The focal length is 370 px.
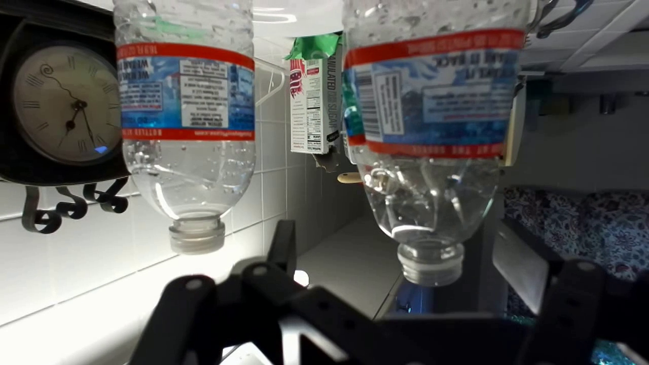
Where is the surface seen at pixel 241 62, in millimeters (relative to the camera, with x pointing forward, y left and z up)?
(180, 42, 59)

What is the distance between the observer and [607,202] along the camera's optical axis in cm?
122.9

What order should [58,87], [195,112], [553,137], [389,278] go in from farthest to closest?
[553,137] → [389,278] → [58,87] → [195,112]

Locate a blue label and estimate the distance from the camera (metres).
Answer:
(441, 96), 0.127 metres

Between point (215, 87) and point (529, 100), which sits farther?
point (529, 100)

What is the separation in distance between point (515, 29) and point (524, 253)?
78 mm

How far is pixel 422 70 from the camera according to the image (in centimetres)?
12.7

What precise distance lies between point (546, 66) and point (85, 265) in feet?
2.759

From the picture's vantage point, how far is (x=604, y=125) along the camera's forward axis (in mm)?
1221

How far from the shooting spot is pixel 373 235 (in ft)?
4.132

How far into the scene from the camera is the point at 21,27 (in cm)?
35.7

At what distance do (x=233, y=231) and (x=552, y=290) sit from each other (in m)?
0.706

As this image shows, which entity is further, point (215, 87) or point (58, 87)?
point (58, 87)

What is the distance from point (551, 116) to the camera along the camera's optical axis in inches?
50.67

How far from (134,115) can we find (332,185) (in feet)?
3.459

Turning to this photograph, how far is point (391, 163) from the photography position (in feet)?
0.484

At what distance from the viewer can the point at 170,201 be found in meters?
0.178

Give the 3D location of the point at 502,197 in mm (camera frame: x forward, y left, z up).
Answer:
(1397, -659, -50)
